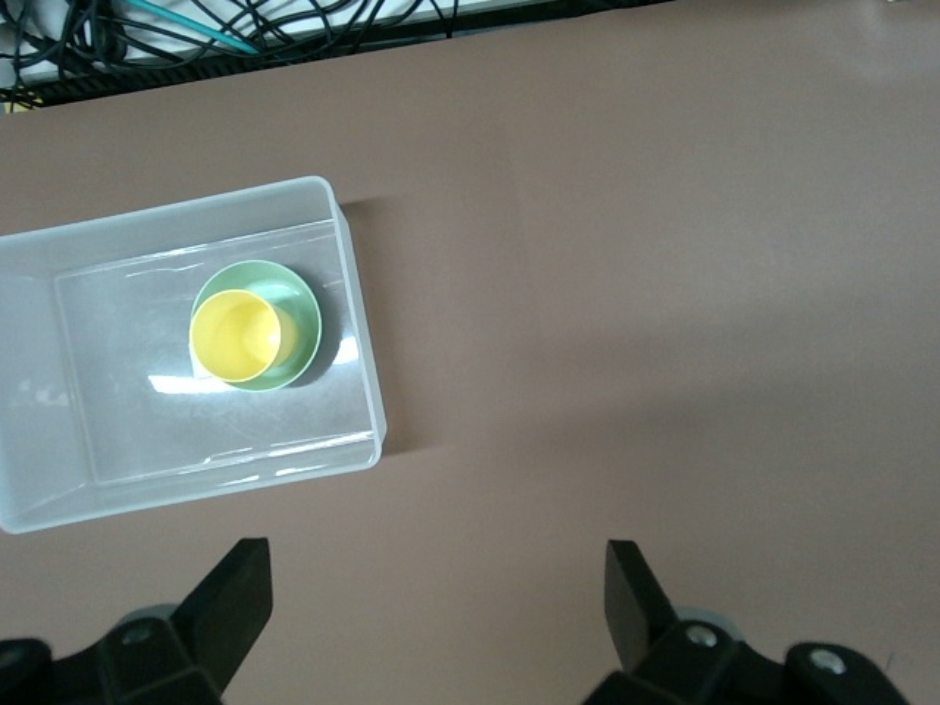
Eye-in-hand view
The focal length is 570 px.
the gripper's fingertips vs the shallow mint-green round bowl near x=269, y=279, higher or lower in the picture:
Lower
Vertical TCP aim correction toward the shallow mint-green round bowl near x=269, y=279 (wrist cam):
Up
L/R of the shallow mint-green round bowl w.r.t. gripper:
Left
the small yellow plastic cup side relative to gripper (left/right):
Left
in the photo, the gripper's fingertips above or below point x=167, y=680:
Above
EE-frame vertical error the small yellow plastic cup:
49 millimeters up
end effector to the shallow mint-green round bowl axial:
394 millimeters
